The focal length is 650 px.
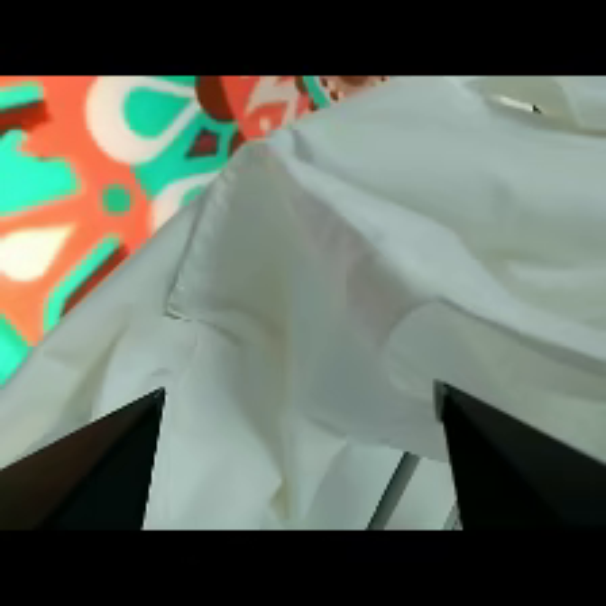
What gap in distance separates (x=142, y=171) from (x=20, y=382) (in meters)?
0.096

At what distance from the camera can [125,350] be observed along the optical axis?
26.8 cm

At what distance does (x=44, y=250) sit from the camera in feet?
0.785

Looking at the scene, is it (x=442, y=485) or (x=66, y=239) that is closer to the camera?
(x=66, y=239)

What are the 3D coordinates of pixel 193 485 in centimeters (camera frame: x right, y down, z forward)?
(-4.0, 7.7, 29.0)

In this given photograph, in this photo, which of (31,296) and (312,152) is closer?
(31,296)

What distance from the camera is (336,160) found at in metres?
0.339

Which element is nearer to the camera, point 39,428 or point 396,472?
point 39,428

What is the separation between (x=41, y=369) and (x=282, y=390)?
5.00 inches

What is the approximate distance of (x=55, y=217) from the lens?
0.241 meters

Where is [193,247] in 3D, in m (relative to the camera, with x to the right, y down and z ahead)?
(-0.040, -0.029, 0.289)

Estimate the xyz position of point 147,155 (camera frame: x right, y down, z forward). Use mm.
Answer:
(-55, -65, 266)

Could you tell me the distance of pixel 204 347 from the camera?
297 millimetres

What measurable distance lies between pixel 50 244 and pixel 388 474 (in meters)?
0.251

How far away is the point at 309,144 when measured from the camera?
1.080 feet

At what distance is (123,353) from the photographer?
0.267 metres

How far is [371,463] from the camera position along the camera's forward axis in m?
0.383

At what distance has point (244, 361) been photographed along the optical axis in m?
0.315

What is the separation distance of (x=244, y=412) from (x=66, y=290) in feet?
0.355

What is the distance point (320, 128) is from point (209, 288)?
107mm

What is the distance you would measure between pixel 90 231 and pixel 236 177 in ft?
0.260
